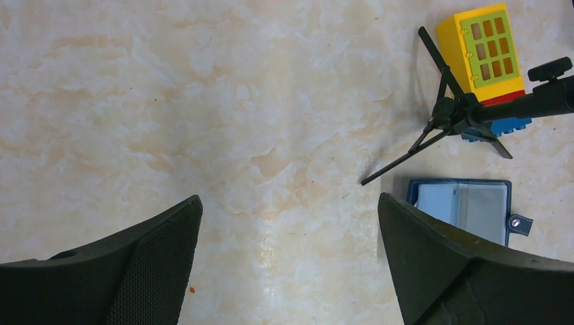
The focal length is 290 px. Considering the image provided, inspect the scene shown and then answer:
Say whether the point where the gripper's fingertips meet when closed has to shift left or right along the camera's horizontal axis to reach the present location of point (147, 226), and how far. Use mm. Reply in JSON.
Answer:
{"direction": "left", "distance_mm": 49}

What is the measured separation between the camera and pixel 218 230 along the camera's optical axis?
30.9 centimetres

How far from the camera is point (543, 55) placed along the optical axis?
356 mm

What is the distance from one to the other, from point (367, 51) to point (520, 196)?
26.0 cm

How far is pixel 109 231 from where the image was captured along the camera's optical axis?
0.294 m

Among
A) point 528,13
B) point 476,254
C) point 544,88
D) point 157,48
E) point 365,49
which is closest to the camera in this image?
point 476,254

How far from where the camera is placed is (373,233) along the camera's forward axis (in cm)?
33.3

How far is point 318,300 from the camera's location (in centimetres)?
32.6

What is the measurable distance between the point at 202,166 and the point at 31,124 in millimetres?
167

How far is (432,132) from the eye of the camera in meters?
0.337

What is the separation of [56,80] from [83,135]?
5.9 cm

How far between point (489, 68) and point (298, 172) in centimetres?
23.5

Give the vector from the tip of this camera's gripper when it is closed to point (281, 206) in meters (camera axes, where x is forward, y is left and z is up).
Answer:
(0.168, 0.011, -0.028)

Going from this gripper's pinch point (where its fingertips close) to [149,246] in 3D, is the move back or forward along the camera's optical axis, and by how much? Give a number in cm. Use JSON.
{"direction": "back", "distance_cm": 5.6}

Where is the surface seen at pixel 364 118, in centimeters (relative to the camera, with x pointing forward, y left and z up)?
(32.7, -8.1, 5.0)

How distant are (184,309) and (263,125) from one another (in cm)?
21.2

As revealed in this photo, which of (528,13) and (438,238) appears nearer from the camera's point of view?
(438,238)

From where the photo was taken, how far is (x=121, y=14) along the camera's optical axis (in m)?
0.290

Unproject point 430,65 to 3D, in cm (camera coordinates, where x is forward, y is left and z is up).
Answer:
(33.6, -16.0, 11.2)

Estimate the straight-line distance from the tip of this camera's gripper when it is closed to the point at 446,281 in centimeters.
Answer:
8.1

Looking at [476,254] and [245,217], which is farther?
[245,217]

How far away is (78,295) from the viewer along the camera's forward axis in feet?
0.203

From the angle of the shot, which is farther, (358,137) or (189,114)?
(358,137)

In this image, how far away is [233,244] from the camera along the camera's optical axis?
31.2 centimetres

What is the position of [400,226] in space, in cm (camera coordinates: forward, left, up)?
(11.7, -4.4, -2.6)

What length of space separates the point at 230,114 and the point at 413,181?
20.8cm

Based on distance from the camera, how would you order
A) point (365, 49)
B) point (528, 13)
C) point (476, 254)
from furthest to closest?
point (528, 13) → point (365, 49) → point (476, 254)
